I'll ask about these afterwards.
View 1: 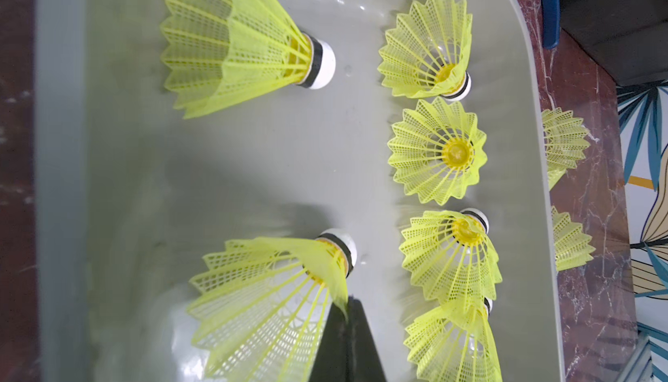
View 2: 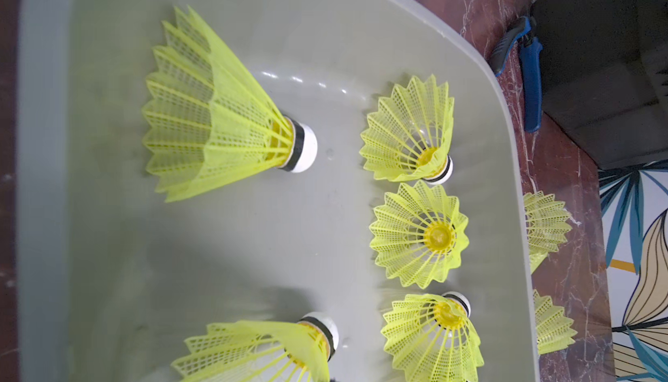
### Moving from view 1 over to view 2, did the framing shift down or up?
Up.

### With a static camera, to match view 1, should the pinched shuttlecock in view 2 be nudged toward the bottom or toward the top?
Toward the top.

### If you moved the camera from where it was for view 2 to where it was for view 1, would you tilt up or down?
Down.

